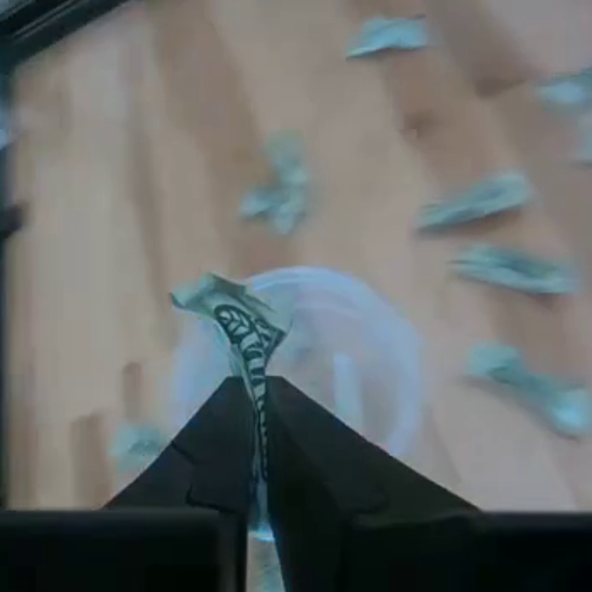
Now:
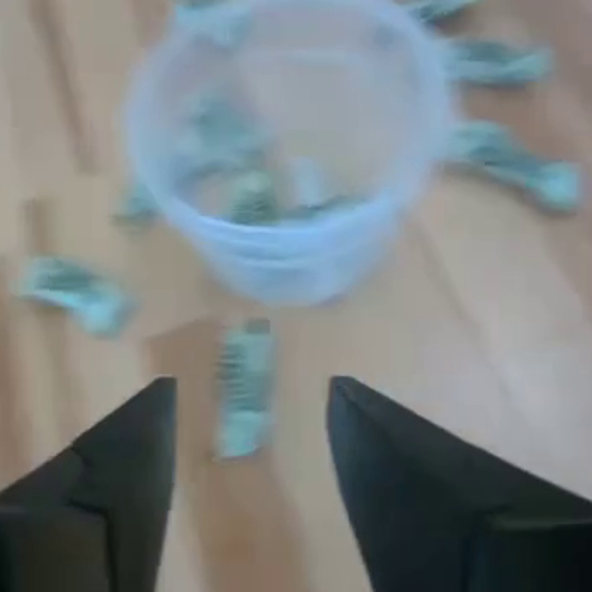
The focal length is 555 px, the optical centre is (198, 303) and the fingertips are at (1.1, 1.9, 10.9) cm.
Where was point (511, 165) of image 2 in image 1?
[525, 386]
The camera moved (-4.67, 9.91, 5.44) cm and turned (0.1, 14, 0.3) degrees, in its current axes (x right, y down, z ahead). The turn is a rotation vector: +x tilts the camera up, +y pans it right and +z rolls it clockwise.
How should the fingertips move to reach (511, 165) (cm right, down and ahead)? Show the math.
In image 1: (525, 386)
Lens distortion: small
Without the rotation = (525, 386) rotated by (-0.1, -14, -0.3) degrees = (363, 377)
Disparity in y = 377 - 165 = 212 px
Pixels from centre = 377 - 303 = 74 px
Depth = (focal length × move down - pixels from centre × move ahead) / disparity = (555 × 9.91 - 74 × 5.44) / 212 = (5500.05 - 402.56) / 212 = 5097.49 / 212 = 24.0 cm
Right of the camera = (x - centre x) × depth / focal length = (511 - 198) × 24.0 / 555 = 13.5 cm
Down from the camera = (y - centre y) × depth / focal length = (165 - 303) × 24.0 / 555 = -6.0 cm
Offset = (right, down, depth) - fingertips = (13.5, -6.0, 24.0) - (1.1, 1.9, 10.9) = (12.4, -7.9, 13.1) cm
Between the fingers? no
